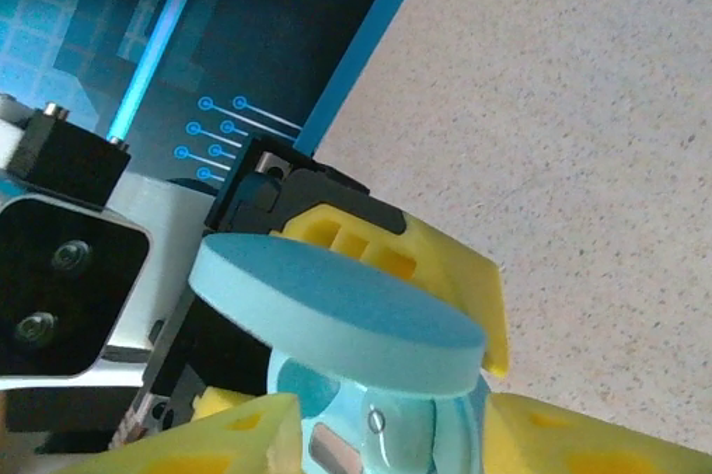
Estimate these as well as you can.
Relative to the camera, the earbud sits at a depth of ten centimetres.
